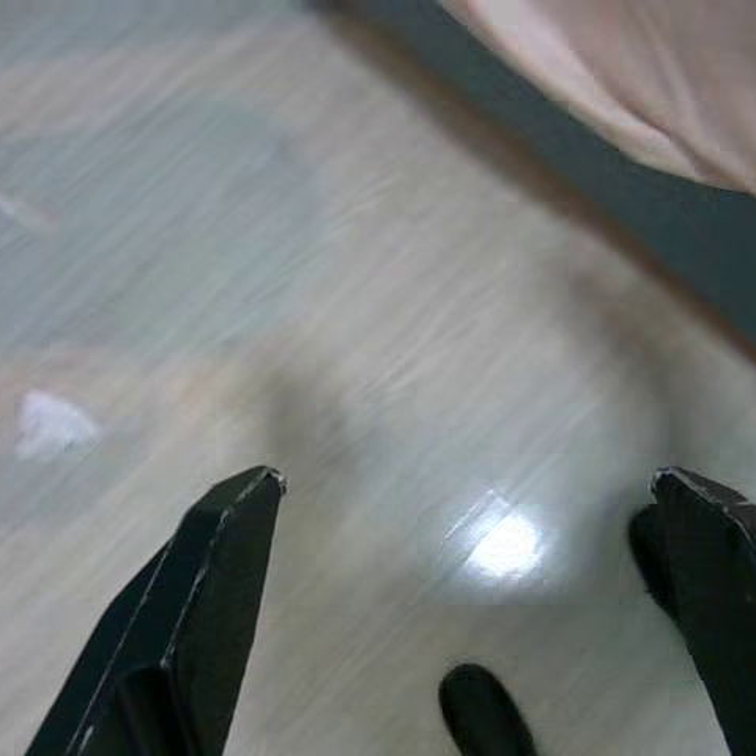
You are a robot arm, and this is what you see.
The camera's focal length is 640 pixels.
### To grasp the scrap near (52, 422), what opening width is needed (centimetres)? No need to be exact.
7

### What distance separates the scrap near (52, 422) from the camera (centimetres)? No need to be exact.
71

